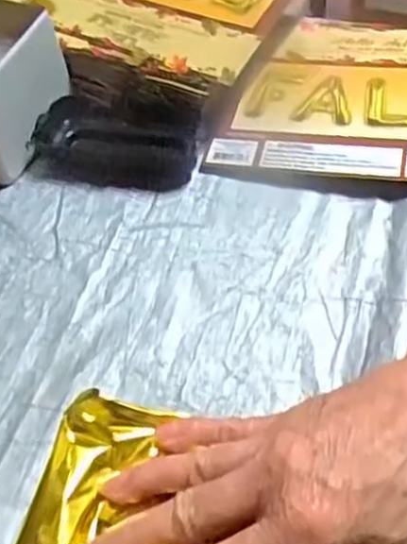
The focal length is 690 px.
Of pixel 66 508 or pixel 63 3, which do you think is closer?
pixel 66 508

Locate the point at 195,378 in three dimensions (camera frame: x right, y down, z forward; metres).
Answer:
(-0.004, 0.056, 0.378)

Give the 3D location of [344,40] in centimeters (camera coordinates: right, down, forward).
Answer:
(10.7, -17.7, 51.0)

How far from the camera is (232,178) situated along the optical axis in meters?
0.457

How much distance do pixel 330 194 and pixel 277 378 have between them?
5.24 inches

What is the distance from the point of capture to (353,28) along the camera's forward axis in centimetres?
51.7

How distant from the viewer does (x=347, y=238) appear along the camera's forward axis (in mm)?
419

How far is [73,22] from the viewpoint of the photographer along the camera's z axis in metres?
0.496

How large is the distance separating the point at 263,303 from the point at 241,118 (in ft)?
0.475

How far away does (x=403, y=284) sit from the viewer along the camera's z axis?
38.8 centimetres

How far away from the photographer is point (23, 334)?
40.5 centimetres

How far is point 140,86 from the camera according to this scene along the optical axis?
0.472m

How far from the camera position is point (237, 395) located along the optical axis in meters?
0.370

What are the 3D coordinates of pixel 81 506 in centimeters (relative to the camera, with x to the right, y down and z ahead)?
(-5.6, 10.9, 34.2)

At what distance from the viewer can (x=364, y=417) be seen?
29.1cm

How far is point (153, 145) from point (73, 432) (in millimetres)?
206

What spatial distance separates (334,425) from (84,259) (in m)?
0.200

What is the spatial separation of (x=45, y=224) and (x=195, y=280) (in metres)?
0.107

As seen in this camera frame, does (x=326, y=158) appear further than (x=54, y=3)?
No

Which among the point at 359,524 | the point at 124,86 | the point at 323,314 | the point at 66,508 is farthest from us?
the point at 124,86

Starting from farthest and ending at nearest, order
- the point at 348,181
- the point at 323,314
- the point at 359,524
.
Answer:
the point at 348,181, the point at 323,314, the point at 359,524

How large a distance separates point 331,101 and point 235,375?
20.8 centimetres

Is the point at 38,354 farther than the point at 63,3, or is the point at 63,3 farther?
the point at 63,3
